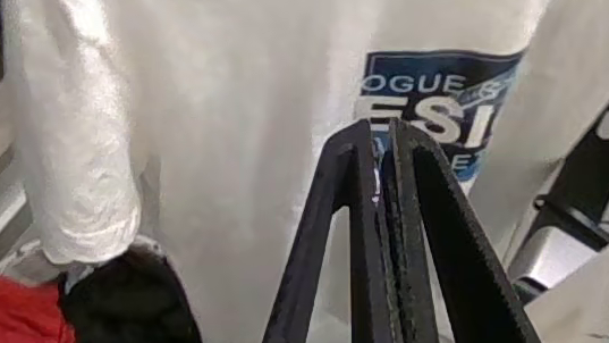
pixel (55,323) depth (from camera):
36.9 inches
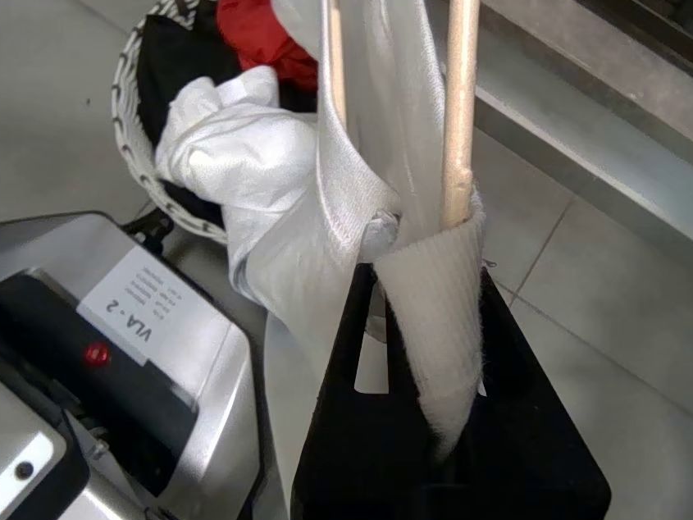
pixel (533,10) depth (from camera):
30.5 inches
